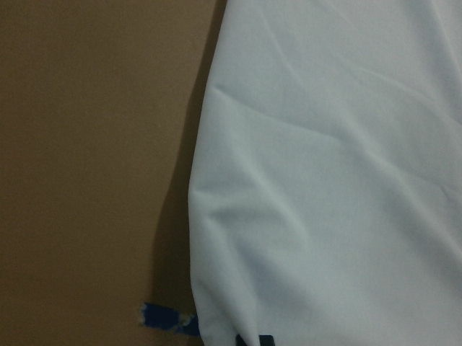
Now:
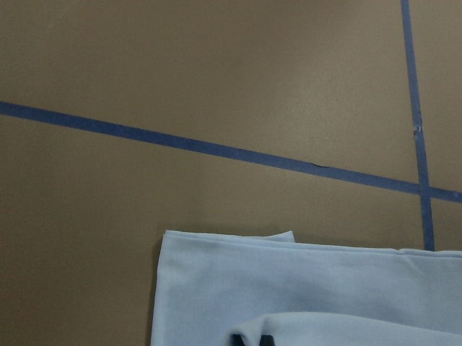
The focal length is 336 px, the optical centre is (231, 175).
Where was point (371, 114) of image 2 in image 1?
out of view
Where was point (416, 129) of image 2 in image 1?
out of view
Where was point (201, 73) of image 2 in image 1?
out of view
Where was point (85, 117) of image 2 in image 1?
out of view
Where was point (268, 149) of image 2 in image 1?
out of view
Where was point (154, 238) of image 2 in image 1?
out of view
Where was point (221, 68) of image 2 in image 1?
out of view
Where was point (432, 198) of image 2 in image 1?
out of view
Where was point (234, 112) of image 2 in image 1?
out of view
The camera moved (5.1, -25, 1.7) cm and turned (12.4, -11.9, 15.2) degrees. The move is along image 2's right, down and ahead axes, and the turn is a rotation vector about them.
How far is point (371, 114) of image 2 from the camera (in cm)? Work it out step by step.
Same point in image 1: out of view, so can't triangulate
Depth by eye ~ 30.2 cm
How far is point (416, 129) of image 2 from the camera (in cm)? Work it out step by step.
Same point in image 1: out of view, so can't triangulate
Depth by eye ~ 30.6 cm
